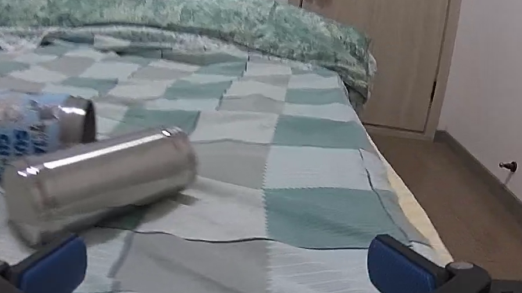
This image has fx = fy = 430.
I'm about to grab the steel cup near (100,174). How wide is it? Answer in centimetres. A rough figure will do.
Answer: About 5 centimetres.
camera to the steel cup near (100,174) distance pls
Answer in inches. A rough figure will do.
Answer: About 11 inches.
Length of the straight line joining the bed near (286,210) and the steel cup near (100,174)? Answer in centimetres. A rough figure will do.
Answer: About 14 centimetres.
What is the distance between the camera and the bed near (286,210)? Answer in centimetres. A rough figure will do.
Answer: About 33 centimetres.
